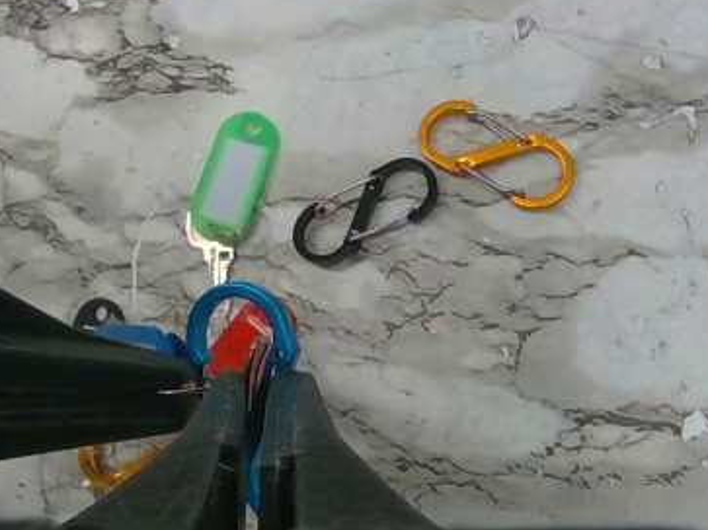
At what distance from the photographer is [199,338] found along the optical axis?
154 mm

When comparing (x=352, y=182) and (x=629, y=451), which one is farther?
(x=352, y=182)

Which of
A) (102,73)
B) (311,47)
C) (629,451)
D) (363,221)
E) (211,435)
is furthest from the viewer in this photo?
(102,73)

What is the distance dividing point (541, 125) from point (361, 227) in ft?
0.212

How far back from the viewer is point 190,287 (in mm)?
275

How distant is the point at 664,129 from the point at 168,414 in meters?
0.171

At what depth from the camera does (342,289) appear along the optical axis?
0.843 feet

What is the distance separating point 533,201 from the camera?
0.782 ft

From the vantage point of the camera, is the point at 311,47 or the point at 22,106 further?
the point at 22,106

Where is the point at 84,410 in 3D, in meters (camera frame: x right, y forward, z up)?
(-0.049, 0.135, -0.026)

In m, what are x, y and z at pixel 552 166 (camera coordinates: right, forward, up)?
(0.061, 0.243, 0.030)

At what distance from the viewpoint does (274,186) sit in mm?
271

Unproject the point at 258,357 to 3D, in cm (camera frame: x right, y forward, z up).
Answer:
(-1.8, 14.5, -1.8)

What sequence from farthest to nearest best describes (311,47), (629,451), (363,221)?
(311,47)
(363,221)
(629,451)

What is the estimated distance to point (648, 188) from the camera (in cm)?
23.4

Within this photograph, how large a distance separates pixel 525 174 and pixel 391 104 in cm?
5.2

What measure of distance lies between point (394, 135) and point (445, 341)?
0.072m

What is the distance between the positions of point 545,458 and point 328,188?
0.368 ft

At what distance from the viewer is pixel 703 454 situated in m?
0.217

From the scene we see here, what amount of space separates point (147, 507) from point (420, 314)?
175 mm

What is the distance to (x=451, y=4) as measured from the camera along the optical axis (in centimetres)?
26.4

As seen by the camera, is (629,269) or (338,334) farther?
(338,334)

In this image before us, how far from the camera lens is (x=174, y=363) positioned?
0.148 m
